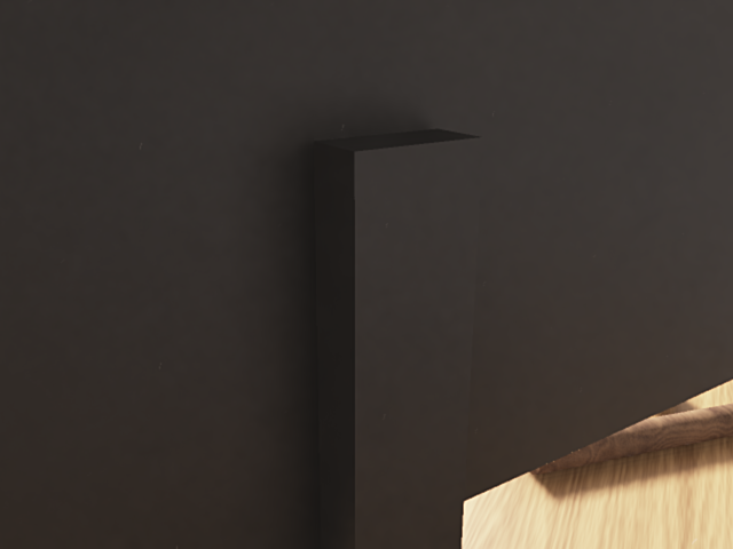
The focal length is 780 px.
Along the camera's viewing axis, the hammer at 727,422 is 61 centimetres out.
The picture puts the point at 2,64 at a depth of 21 centimetres.
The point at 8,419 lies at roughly 23 centimetres from the camera.
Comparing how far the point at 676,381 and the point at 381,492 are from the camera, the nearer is the point at 381,492.
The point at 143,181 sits 24 centimetres from the camera.
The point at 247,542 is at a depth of 30 centimetres.
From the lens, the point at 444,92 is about 30 centimetres away.
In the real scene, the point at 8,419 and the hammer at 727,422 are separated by 54 centimetres, point to point.
